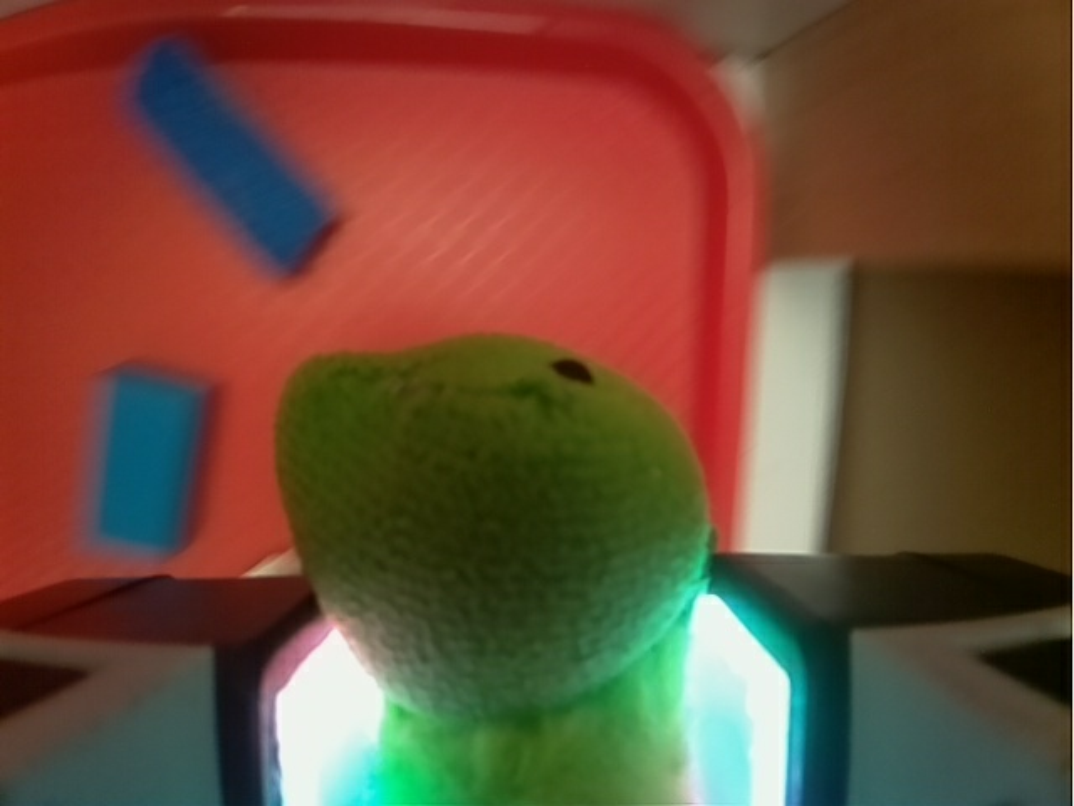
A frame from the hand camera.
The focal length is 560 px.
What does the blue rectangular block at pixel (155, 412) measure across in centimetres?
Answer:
2.8 centimeters
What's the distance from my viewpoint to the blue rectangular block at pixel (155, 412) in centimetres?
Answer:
16.9 centimeters
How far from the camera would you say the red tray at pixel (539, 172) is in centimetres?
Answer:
18.8 centimeters
